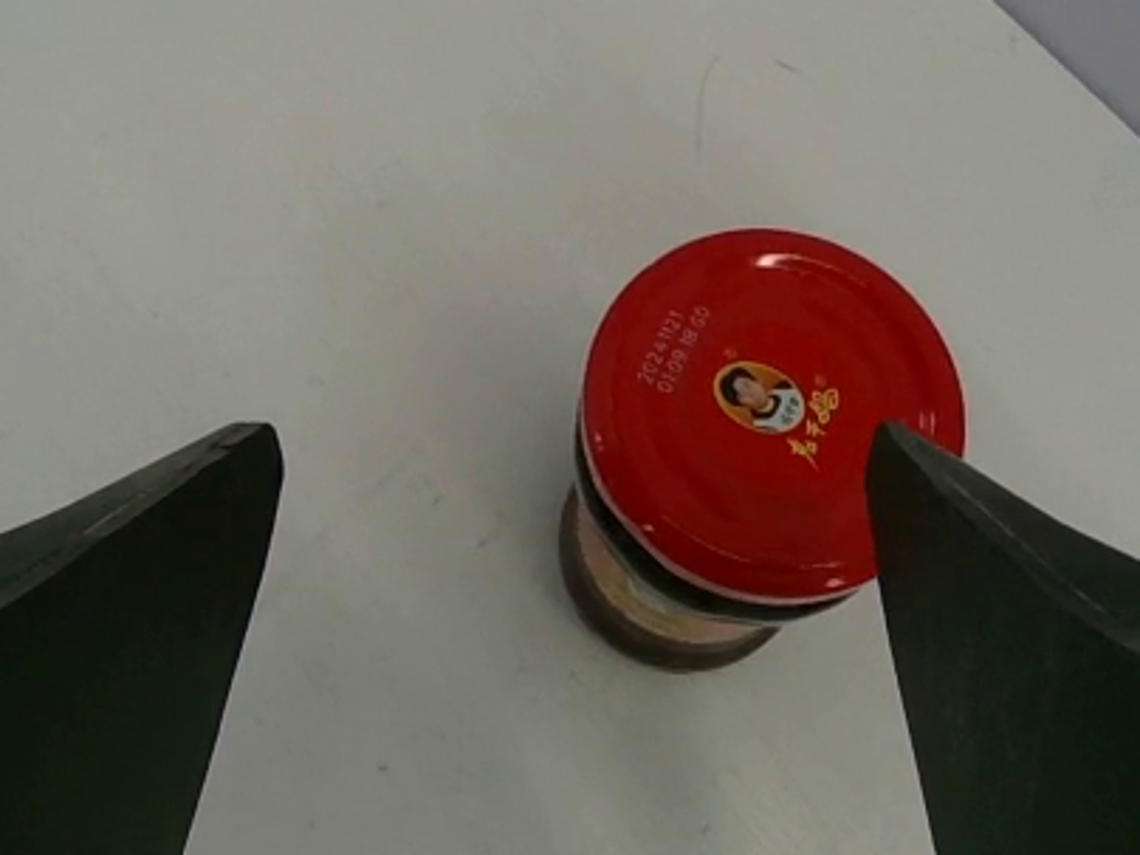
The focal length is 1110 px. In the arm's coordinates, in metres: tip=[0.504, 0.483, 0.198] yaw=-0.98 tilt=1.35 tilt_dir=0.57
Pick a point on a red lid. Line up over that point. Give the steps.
Red lid: at (771, 404)
Going straight down, the gripper lands at: (538, 666)
Gap right in the picture ≈ 0.034 m
Gap up in the picture ≈ 0.019 m
Picture right, in the arm's axes = (cos(yaw), sin(yaw)) = (cos(-0.98), sin(-0.98)) = (0.557, -0.830)
Picture up, in the arm's axes = (-sin(yaw), cos(yaw)) = (0.830, 0.557)
Move = gap right × picture right + gap up × picture up = 0.034 × (0.557, -0.830) + 0.019 × (0.830, 0.557) = (0.035, -0.018) m
New position = tip + move = (0.504, 0.483) + (0.035, -0.018) = (0.539, 0.465) m
Distance to move = √(0.035² + (-0.018)²) = 0.039 m
Lined up before the move (within 0.02 m)? 0.039 ≥ 0.02, so no
